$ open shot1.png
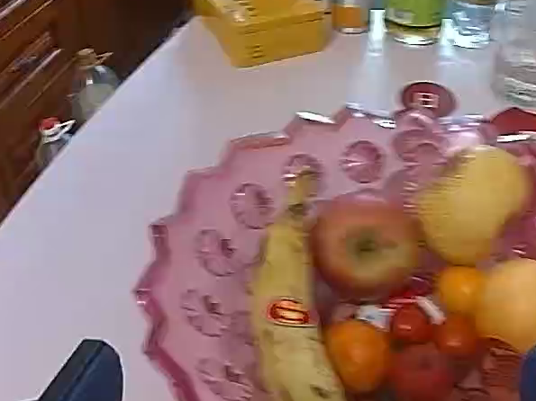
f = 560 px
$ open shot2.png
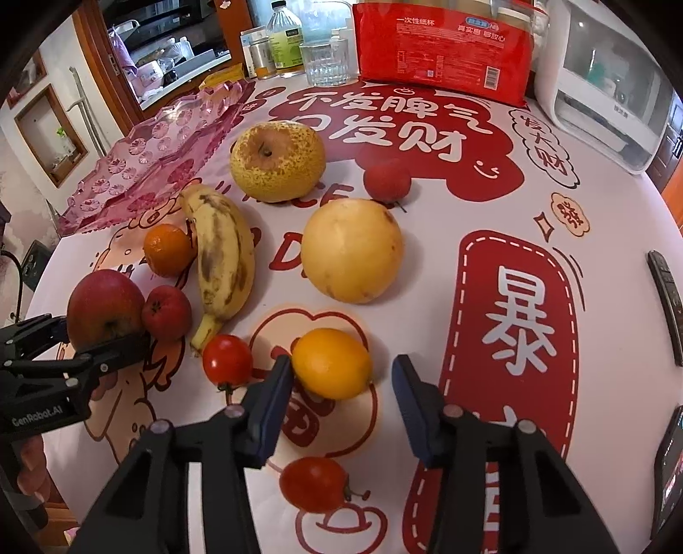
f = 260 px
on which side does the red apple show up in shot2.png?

Left.

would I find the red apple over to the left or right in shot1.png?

Right.

